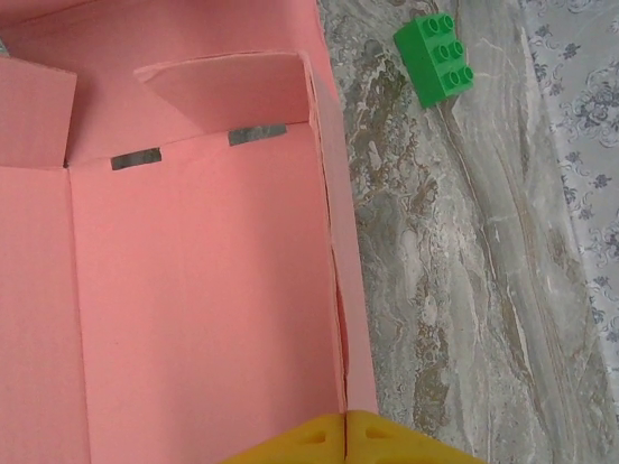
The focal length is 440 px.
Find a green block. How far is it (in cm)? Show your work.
Position in the image: (432, 50)
Opposite edges: (407, 68), (462, 46)
Size in pixels = √((462 - 407)² + (68 - 46)²) = 59 px
Actual size ≈ 3.7 cm
Distance = focal length × actual size / size in pixels = 440 × 3.7 / 59 = 27.6 cm
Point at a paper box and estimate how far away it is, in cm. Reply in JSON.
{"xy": [173, 314], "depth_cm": 15.1}
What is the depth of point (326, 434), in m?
0.08
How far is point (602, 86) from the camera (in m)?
0.36
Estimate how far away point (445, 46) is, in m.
0.26
